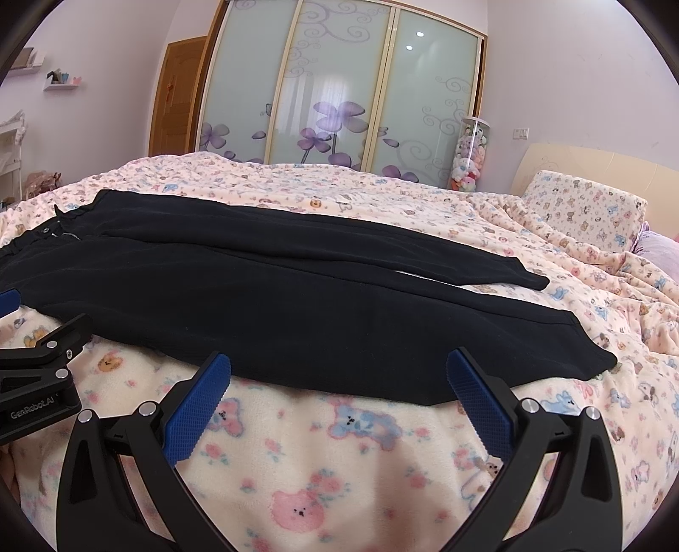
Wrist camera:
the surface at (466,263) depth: 38.5 cm
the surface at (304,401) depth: 13.3 cm
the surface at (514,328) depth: 23.8 cm
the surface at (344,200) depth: 68.7 cm
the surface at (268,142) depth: 198.2 cm
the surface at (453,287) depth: 30.1 cm
